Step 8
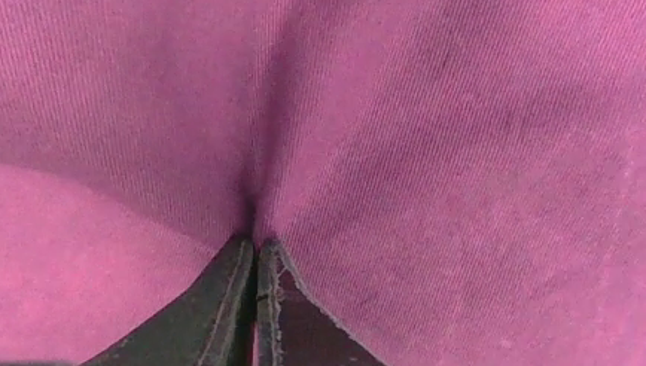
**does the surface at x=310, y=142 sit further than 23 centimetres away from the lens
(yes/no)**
No

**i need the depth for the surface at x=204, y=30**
13.6 centimetres

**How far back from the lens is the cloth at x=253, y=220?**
14.9 centimetres

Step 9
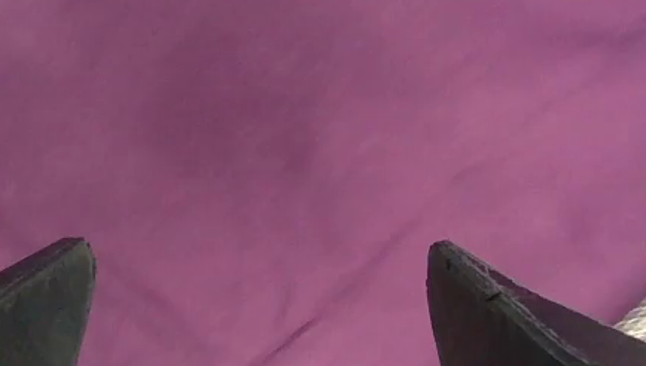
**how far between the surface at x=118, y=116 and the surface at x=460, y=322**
15.0 centimetres

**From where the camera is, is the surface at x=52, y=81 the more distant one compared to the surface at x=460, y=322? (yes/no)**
Yes

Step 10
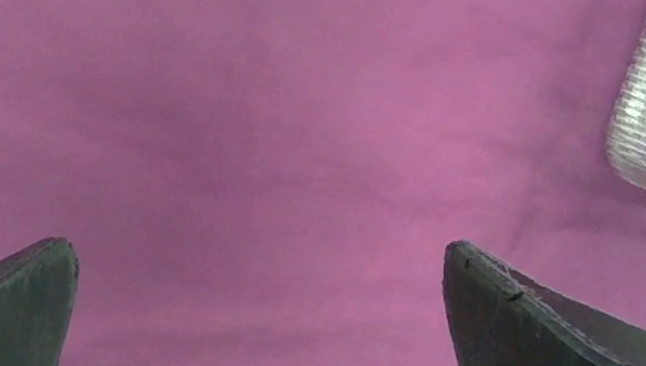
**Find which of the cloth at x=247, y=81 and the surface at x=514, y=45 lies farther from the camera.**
The surface at x=514, y=45

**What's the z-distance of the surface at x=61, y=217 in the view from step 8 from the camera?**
15.3 centimetres

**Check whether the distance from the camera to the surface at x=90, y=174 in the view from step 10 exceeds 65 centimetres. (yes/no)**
No

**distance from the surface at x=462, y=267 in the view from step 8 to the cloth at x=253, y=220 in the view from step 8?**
4.9 centimetres

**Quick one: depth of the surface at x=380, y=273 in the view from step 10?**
35.2 centimetres

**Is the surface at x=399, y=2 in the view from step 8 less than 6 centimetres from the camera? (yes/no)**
No

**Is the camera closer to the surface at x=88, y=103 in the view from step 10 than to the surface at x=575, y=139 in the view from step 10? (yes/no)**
Yes

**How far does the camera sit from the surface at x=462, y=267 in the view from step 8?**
15.0 centimetres

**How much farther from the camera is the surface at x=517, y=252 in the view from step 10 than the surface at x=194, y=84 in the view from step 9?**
15.9 centimetres

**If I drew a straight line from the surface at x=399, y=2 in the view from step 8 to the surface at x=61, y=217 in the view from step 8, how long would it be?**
9.4 centimetres

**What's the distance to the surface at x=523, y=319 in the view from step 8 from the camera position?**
15.4 centimetres

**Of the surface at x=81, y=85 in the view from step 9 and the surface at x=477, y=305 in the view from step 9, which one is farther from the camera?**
The surface at x=81, y=85 in the view from step 9

